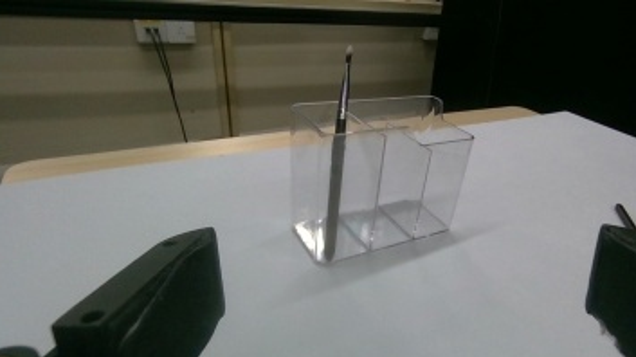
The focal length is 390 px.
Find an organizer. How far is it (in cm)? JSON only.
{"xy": [400, 168], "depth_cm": 27.0}
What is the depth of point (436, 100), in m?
0.323
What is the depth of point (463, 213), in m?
0.365
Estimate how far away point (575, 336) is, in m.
0.249
